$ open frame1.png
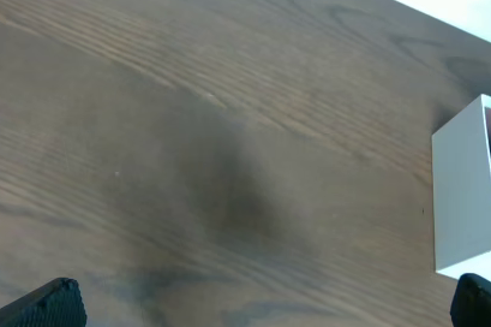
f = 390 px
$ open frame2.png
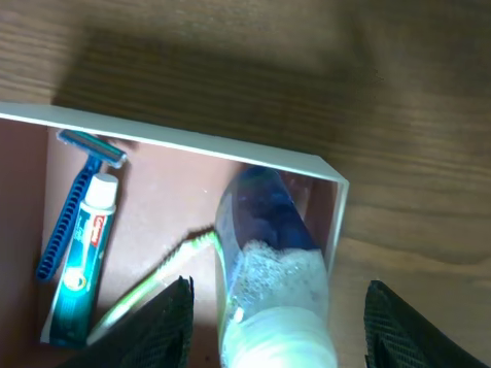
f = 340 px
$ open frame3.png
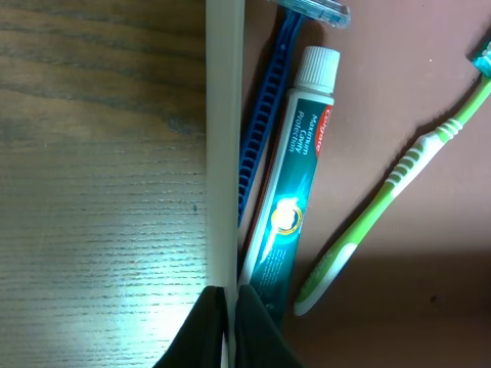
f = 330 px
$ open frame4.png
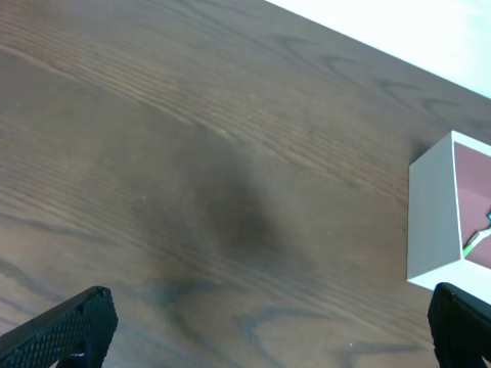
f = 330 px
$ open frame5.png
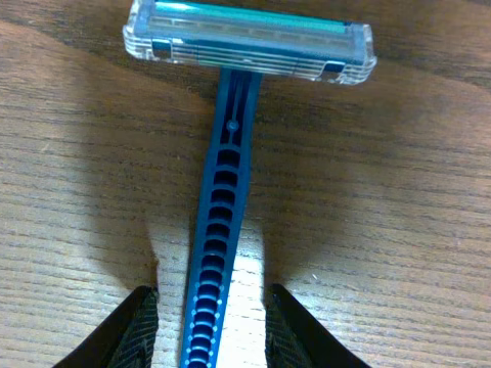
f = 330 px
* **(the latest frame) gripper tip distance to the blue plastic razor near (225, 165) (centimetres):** 4.3
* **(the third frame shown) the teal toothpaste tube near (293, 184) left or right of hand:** right
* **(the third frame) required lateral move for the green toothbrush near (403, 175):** right
